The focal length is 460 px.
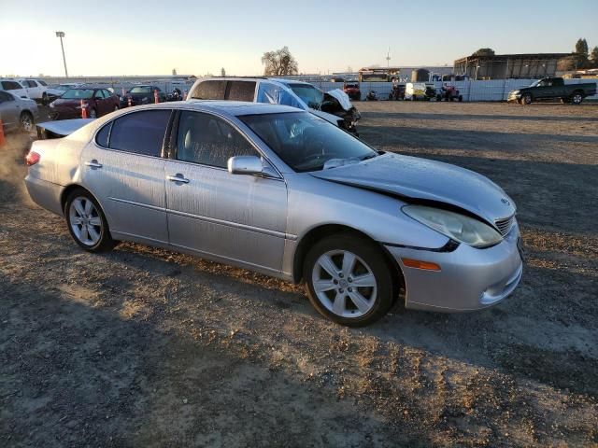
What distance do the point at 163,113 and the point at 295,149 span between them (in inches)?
52.4

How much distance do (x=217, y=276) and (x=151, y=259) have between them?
84 centimetres

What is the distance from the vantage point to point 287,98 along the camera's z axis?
10812 millimetres

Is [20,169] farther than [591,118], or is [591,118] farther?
[591,118]

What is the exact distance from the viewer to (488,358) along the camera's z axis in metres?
3.04

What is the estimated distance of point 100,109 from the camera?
18453 mm

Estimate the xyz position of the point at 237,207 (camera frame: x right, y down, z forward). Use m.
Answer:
(-0.48, -0.13, 3.61)

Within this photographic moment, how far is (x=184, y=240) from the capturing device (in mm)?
4043

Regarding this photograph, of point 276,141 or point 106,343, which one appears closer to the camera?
point 106,343

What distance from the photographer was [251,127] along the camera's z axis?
3811 mm

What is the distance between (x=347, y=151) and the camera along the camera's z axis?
13.8 feet

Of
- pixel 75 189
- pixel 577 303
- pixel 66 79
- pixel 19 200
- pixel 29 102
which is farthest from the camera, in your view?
pixel 66 79

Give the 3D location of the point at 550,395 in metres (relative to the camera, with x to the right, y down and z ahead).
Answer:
(1.45, 0.99, 2.67)

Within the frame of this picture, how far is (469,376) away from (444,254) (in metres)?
0.77

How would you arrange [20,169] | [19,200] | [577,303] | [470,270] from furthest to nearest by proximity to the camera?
[20,169], [19,200], [577,303], [470,270]

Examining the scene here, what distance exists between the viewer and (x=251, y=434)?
2369 mm

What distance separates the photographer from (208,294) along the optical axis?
12.9 ft

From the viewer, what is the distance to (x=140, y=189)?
4199 millimetres

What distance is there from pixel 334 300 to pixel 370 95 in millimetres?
39321

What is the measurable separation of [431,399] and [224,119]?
264cm

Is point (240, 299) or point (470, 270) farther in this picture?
point (240, 299)

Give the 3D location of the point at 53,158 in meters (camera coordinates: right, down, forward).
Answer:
(-2.57, -0.69, 4.86)

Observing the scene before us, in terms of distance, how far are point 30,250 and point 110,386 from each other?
113 inches
